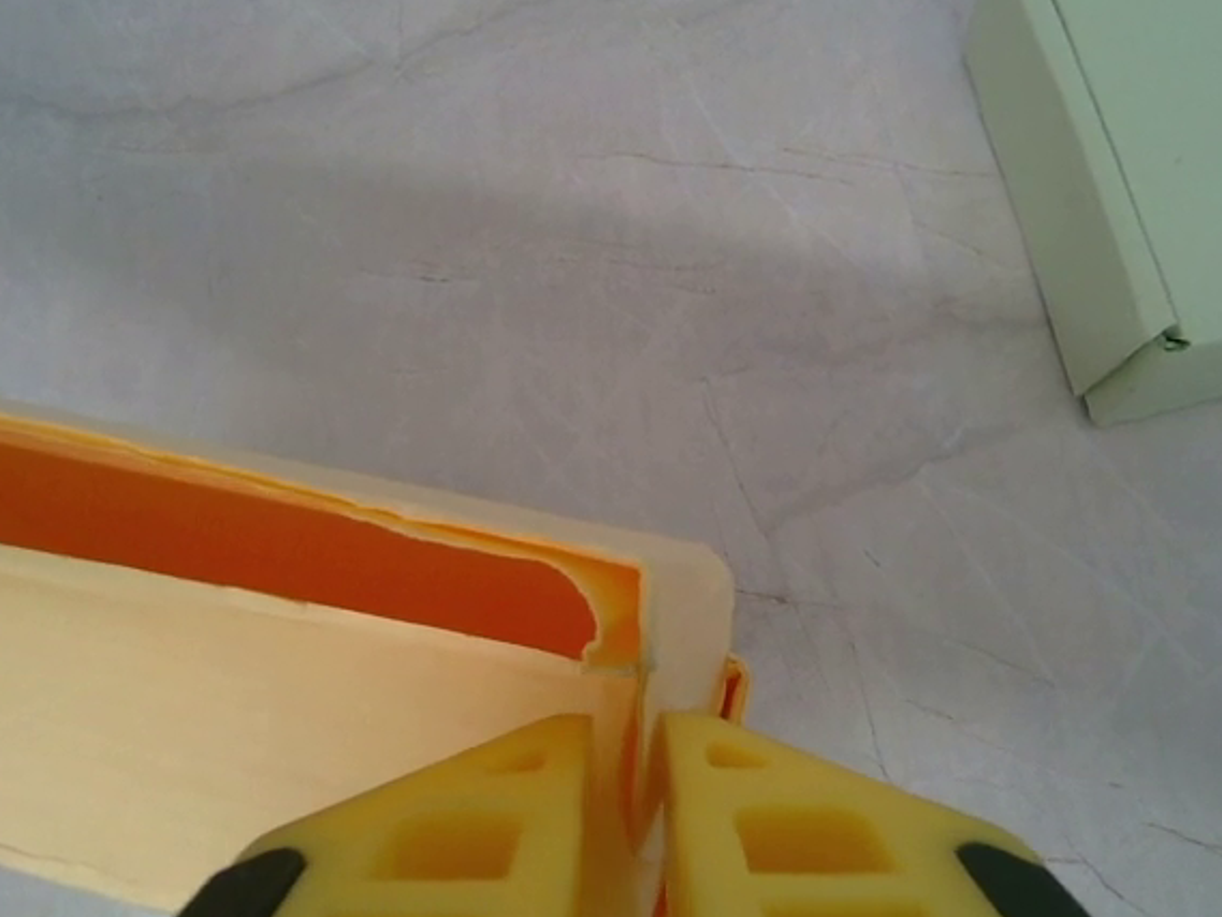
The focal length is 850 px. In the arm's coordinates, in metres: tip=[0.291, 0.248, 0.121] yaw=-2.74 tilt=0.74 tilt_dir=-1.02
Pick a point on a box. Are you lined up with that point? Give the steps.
Box: pixel (1139, 52)
Spot straight below the gripper: (624, 758)
Offset right in the image ~ 0.102 m
Offset up in the image ~ 0.132 m
Image right, in the arm's axes = (cos(yaw), sin(yaw)) = (cos(-2.74), sin(-2.74)) = (-0.920, -0.391)
Image up, in the arm's axes = (-sin(yaw), cos(yaw)) = (0.391, -0.920)
Move = offset right * image right + offset up * image up = 0.102 * (-0.920, -0.391) + 0.132 * (0.391, -0.920) = (-0.042, -0.161) m
Target = tip + move = (0.291, 0.248) + (-0.042, -0.161) = (0.249, 0.087) m
Distance to move = sqrt((-0.042)**2 + (-0.161)**2) = 0.166 m
Lined up (within 0.02 m)? 0.166 >= 0.02, so no
